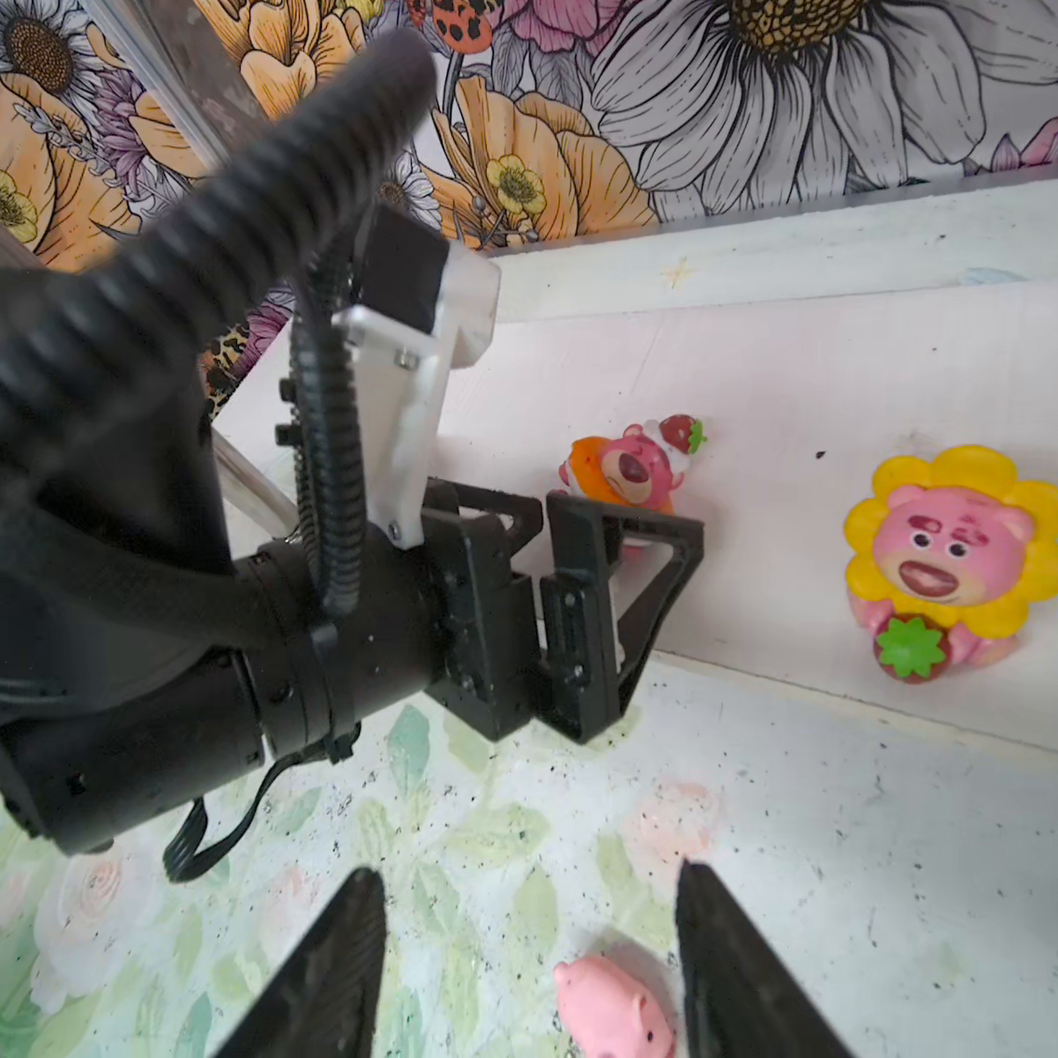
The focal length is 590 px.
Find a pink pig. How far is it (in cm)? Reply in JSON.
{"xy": [611, 1011], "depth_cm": 22.5}
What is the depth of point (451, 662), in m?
0.184
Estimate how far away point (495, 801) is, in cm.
31.5
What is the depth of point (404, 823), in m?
0.332
